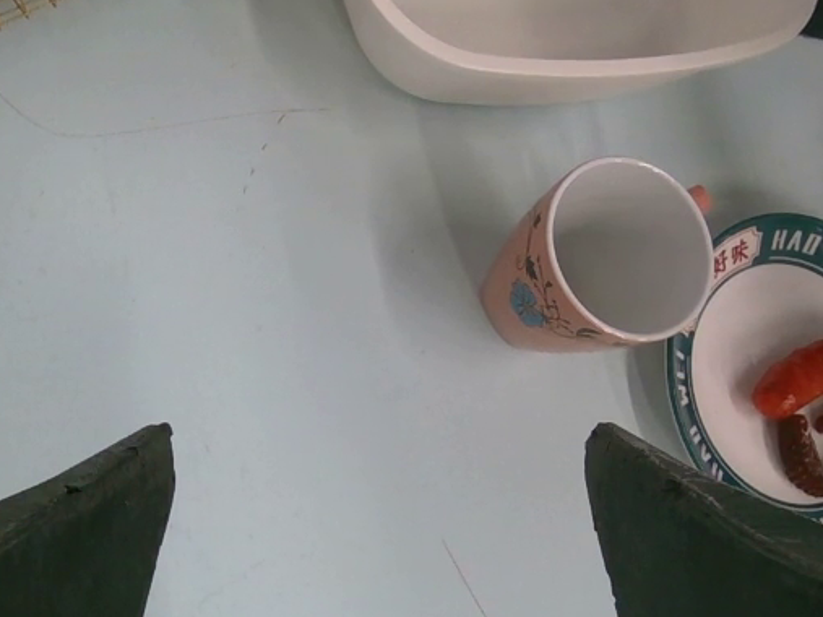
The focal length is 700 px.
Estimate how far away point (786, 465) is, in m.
0.41
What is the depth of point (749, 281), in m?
0.43
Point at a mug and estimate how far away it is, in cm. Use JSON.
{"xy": [598, 278], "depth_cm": 37.0}
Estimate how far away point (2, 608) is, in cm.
8.3
